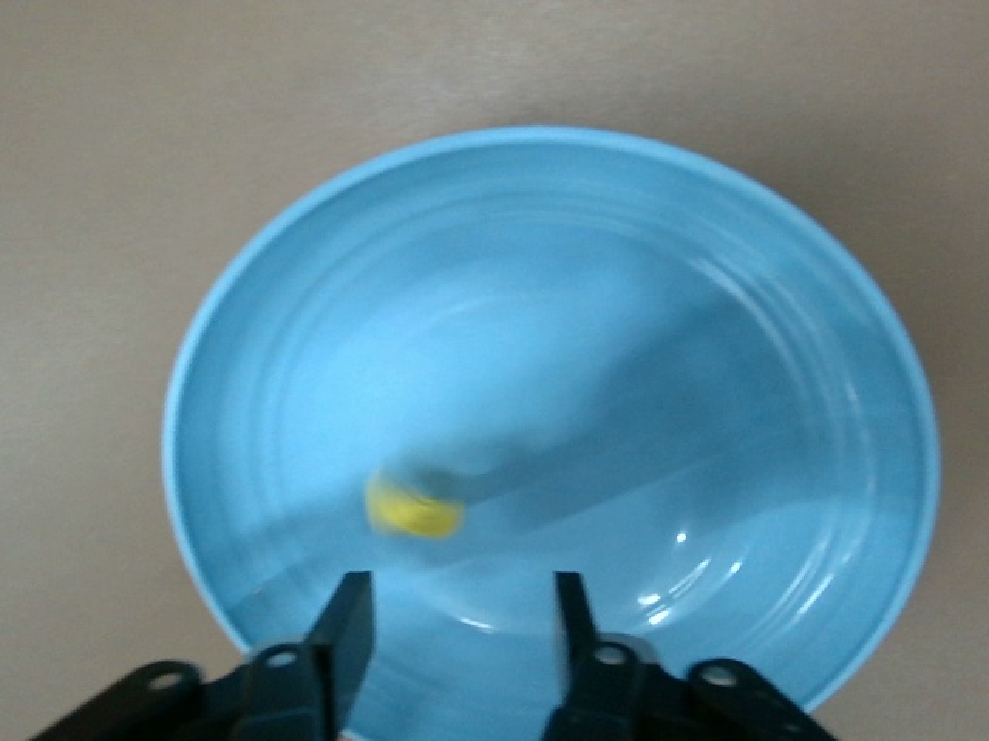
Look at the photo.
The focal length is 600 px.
measured depth of the blue plate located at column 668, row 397 = 163mm
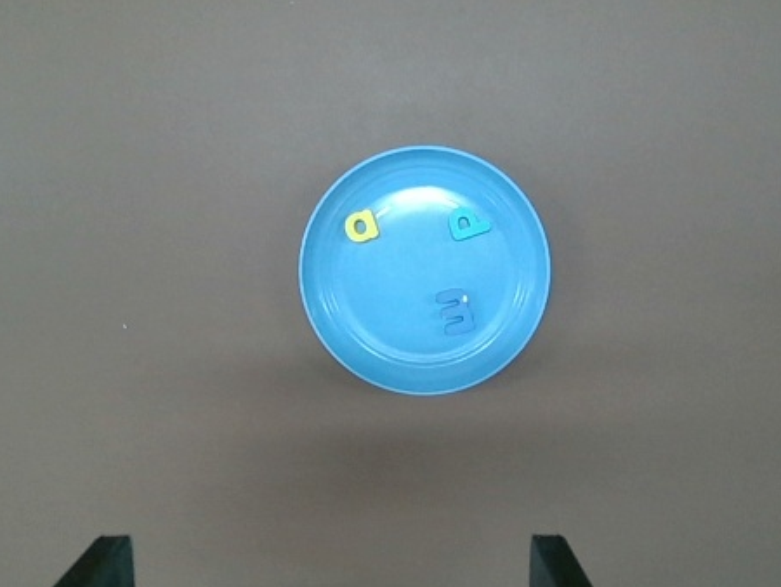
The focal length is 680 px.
measured depth of the blue plate located at column 424, row 266 = 547mm
